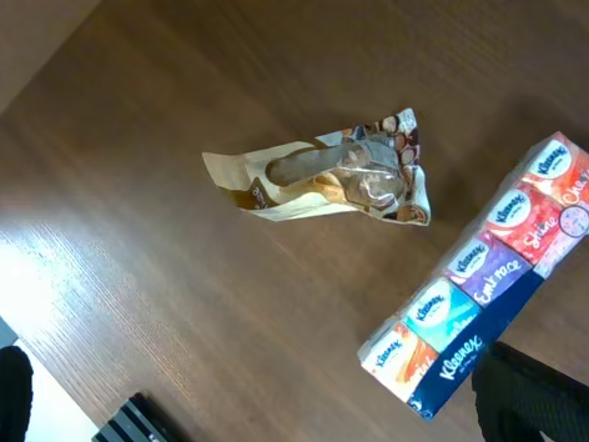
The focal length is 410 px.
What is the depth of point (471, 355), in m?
0.338
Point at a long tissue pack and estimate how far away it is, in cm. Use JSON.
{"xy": [560, 191], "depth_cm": 34.0}
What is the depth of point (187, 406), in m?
0.427
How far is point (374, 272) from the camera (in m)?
0.413
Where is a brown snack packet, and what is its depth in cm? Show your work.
Location: (352, 170)
Opposite edges: (237, 206), (420, 166)
Apparent span = sqrt((420 - 237)^2 + (206 - 166)^2) = 187 px
True span: about 17.6 cm
Depth = focal length * true span / apparent span = 410 * 17.6 / 187 = 38.6 cm
